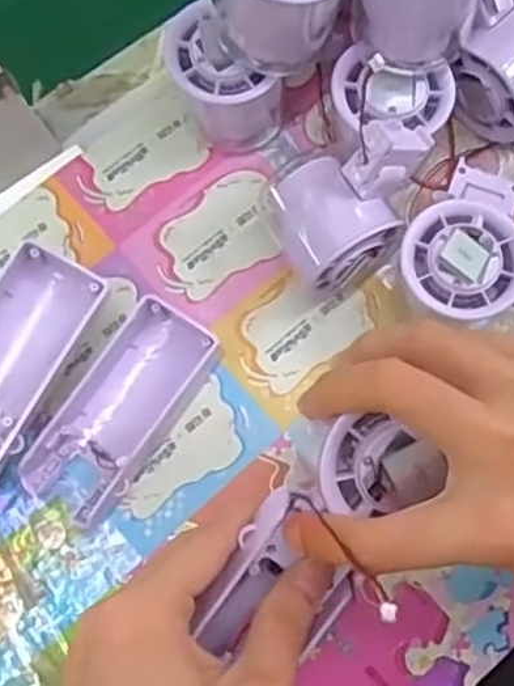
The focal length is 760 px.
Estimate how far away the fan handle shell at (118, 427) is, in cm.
37.2
